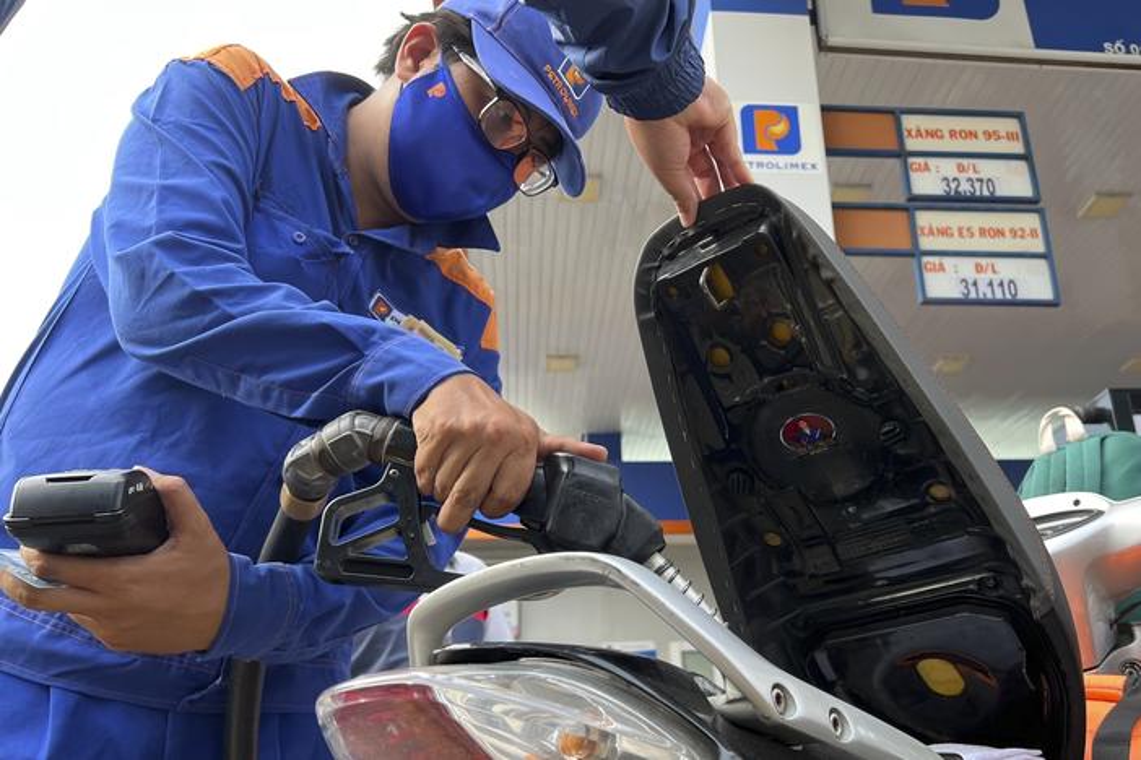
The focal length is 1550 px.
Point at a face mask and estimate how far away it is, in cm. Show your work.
Pixel: (444, 155)
Edge pixels: (410, 82), (473, 218)
Span in pixels = sqrt((473 - 410)^2 + (218 - 82)^2) = 150 px
Real span ≈ 13.4 cm
Depth = focal length * real span / span in pixels = 1550 * 13.4 / 150 = 138.5 cm
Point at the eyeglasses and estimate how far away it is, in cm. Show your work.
Pixel: (512, 135)
Edge pixels: (454, 47), (543, 190)
Span in pixels = sqrt((543 - 454)^2 + (190 - 47)^2) = 168 px
Real span ≈ 15.0 cm
Depth = focal length * real span / span in pixels = 1550 * 15.0 / 168 = 138.4 cm
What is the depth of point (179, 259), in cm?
105.1
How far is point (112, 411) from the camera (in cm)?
111.7
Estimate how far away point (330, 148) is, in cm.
132.5
